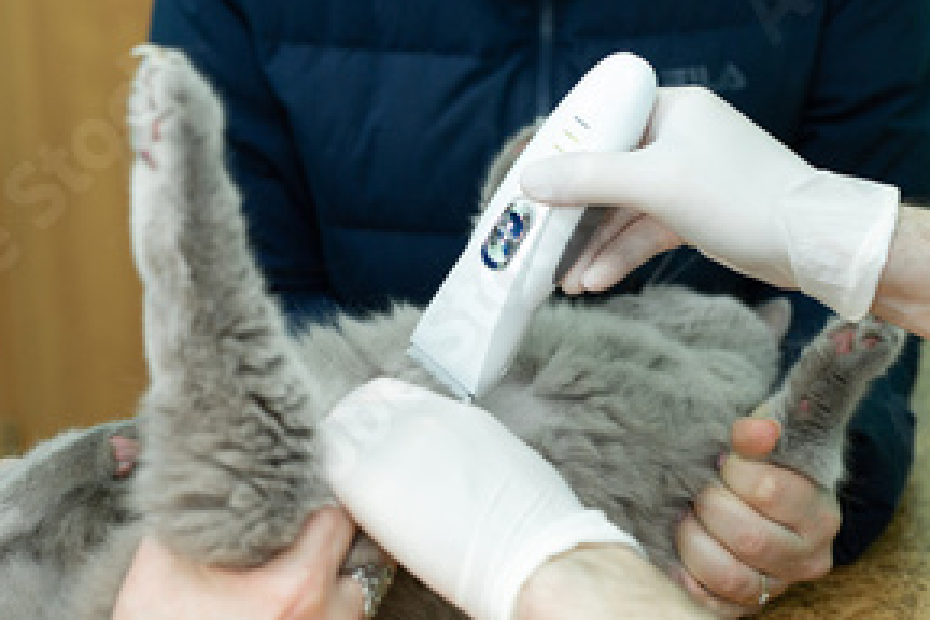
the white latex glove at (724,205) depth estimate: 97.7 cm
